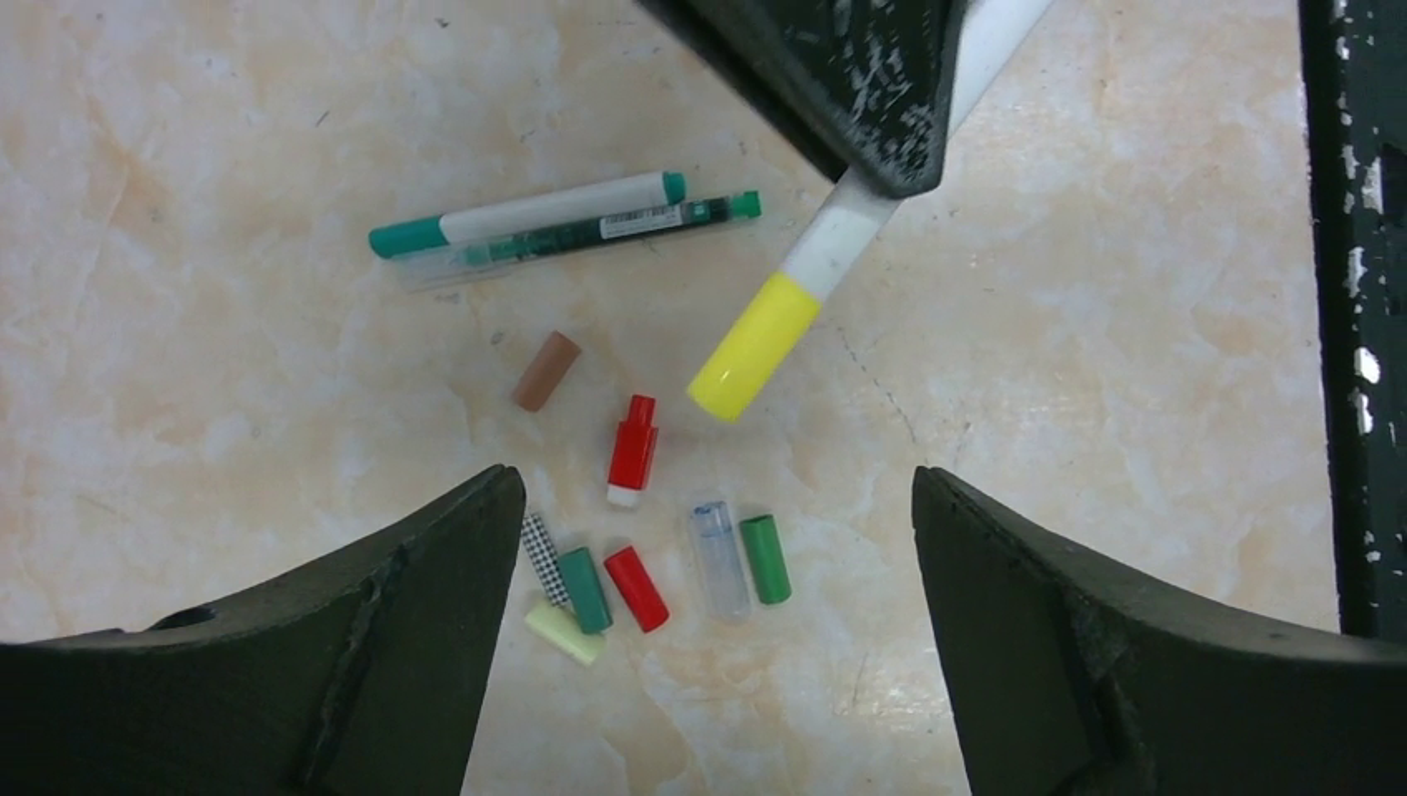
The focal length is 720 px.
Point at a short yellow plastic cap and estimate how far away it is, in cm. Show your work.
Position in the image: (755, 345)
Endpoints: (706, 409), (801, 287)
Size in pixels = √((801 − 706)² + (409 − 287)²) = 155 px
Physical size ≈ 3.0 cm
Distance = focal length × physical size ÷ size in pixels = 720 × 3.0 ÷ 155 = 13.9 cm
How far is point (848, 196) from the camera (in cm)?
13.3
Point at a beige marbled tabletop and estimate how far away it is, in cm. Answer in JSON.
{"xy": [1079, 330], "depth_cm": 25.1}
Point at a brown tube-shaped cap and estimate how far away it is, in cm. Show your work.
Position in the image: (546, 370)
Endpoints: (521, 405), (568, 339)
Size in pixels = √((568 − 521)² + (405 − 339)²) = 81 px
Physical size ≈ 3.0 cm
Distance = focal length × physical size ÷ size in pixels = 720 × 3.0 ÷ 81 = 26.7 cm
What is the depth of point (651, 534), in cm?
26.9
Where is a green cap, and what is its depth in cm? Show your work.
Position in the image: (765, 558)
Endpoints: (755, 516), (777, 605)
Size in pixels = √((777 − 755)² + (605 − 516)²) = 92 px
Physical size ≈ 3.2 cm
Distance = focal length × physical size ÷ size in pixels = 720 × 3.2 ÷ 92 = 25.0 cm
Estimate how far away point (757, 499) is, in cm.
26.5
